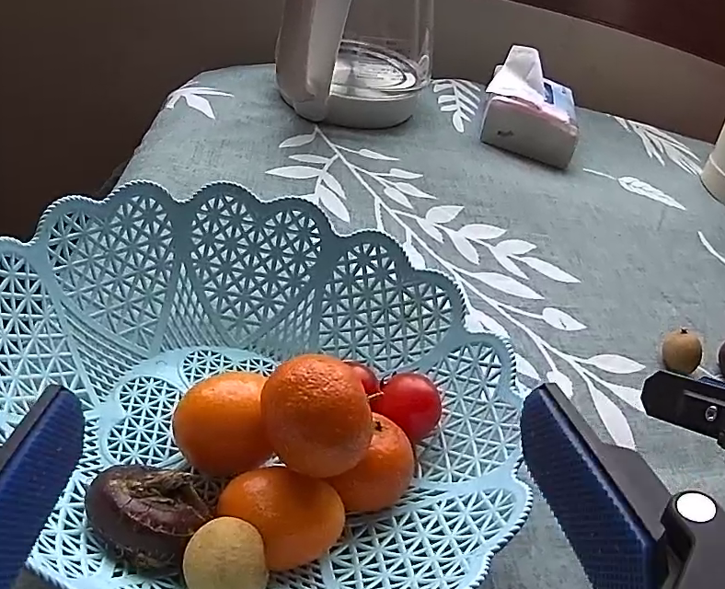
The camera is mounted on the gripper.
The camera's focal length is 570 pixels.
How far from the camera would you say the surface at <249, 99> is?
A: 84cm
B: 50cm
C: 29cm
D: 141cm
B

In this picture, how far from the camera is the surface at <191, 282>?
A: 13cm
B: 27cm
B

Tell me which of the surface at <216, 573> and the surface at <141, 7> is more distant from the lens.
A: the surface at <216, 573>
B: the surface at <141, 7>
B

Tell me how far into the scene the surface at <624, 326> sits, measured from the camera.
A: 58cm
B: 35cm
B

